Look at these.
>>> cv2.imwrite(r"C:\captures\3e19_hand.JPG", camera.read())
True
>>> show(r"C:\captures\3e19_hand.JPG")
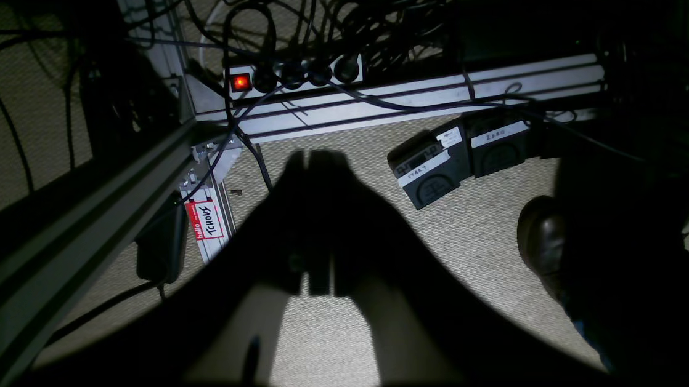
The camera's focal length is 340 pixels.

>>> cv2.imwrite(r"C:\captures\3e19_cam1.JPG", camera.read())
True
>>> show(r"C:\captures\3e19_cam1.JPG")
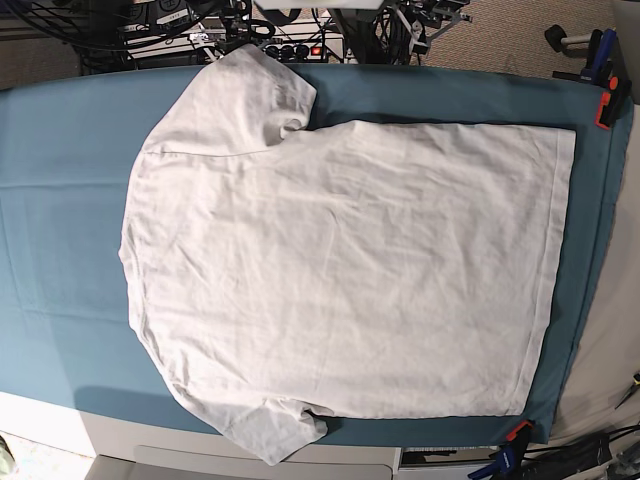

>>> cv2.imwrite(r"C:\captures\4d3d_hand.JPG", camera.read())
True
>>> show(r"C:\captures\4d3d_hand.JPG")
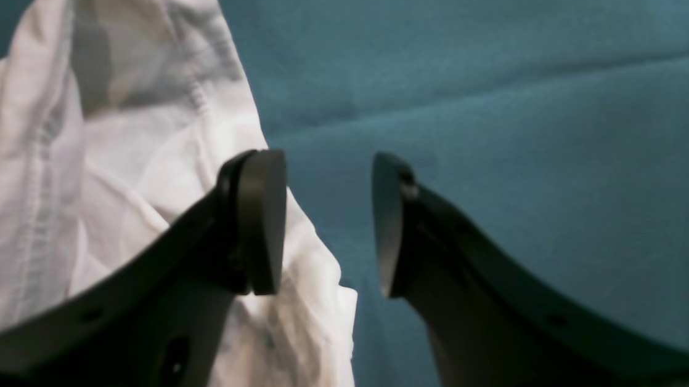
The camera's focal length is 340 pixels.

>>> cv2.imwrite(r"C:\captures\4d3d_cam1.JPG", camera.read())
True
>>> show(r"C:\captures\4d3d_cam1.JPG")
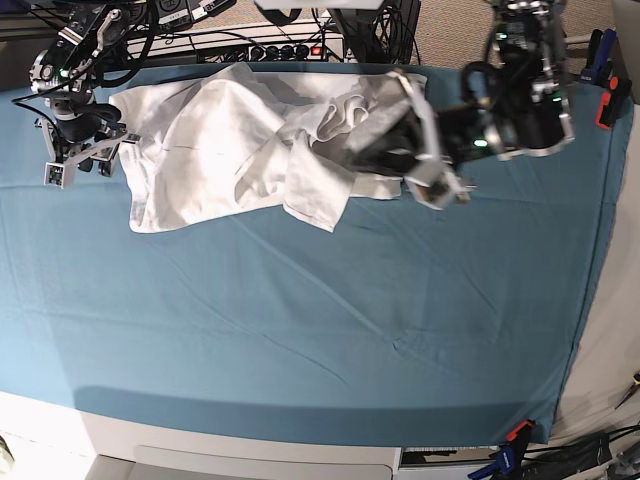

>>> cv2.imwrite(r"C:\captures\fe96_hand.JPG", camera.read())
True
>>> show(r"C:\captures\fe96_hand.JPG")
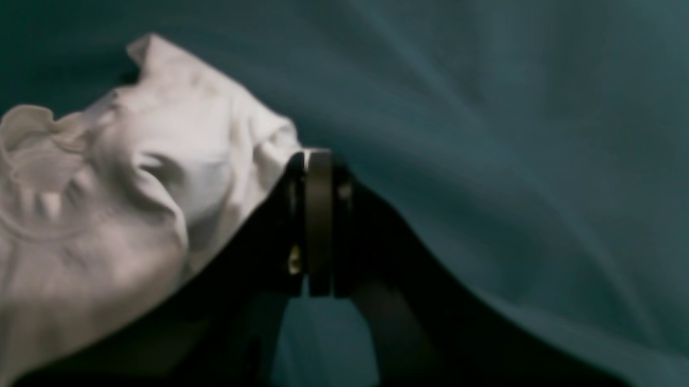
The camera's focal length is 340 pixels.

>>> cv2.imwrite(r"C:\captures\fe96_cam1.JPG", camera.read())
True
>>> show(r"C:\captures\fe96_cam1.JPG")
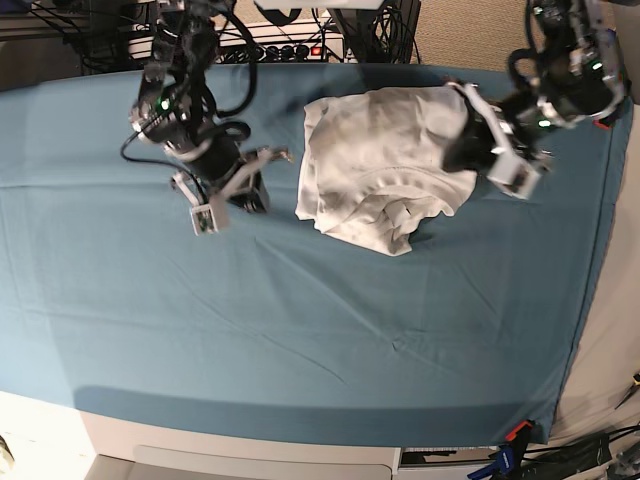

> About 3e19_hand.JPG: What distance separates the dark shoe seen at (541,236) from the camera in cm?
approx. 70 centimeters
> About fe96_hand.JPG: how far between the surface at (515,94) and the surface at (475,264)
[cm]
approx. 9 centimeters
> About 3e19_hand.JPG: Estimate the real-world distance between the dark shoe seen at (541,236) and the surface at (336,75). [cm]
approx. 52 centimeters
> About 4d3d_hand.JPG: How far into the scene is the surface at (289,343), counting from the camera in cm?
approx. 14 centimeters
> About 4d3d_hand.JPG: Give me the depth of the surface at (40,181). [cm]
approx. 10 centimeters
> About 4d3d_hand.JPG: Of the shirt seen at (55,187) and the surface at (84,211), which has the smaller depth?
the shirt seen at (55,187)
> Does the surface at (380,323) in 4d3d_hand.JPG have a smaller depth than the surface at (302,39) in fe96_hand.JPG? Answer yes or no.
yes
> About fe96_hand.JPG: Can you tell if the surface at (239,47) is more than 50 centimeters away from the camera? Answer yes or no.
no
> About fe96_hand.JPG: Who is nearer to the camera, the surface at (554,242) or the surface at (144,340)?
the surface at (144,340)
